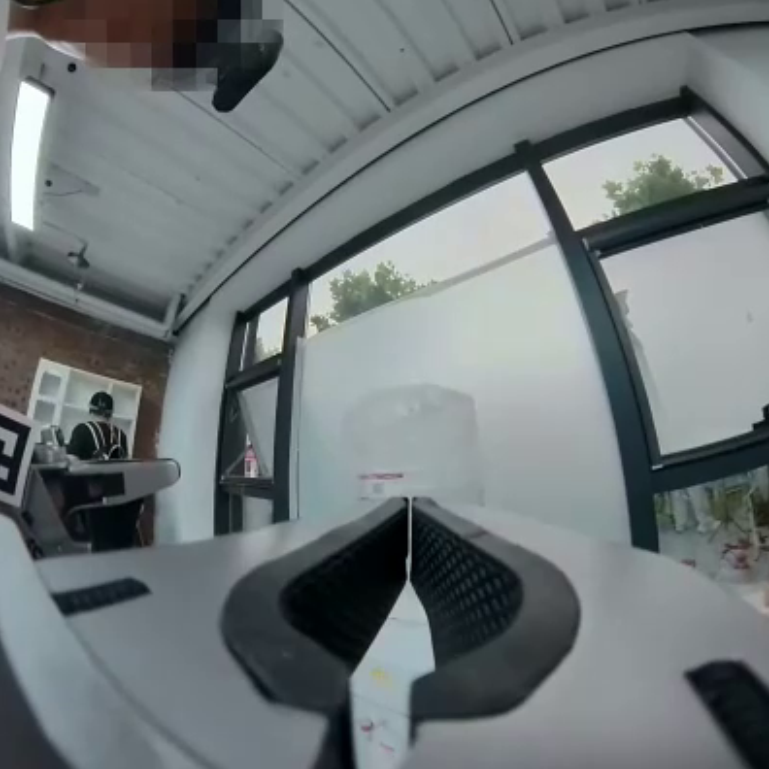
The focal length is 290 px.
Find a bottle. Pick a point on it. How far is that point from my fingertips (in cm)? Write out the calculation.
Where the fingertips would meet: pixel (398, 491), depth ≈ 10.7 cm
Bottle: pixel (410, 426), depth ≈ 49.6 cm
Ahead = object depth - fingertip depth = 49.6 - 10.7 = 38.9 cm
Right of the fingertips ≈ -0.3 cm
Down from the fingertips ≈ 7.2 cm
Total distance = sqrt(ahead^2 + right^2 + down^2) = sqrt(38.9^2 + (-0.3)^2 + 7.2^2) = 39.6 cm
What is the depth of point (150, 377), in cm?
242.6
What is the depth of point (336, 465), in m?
1.416
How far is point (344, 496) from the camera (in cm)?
133.6
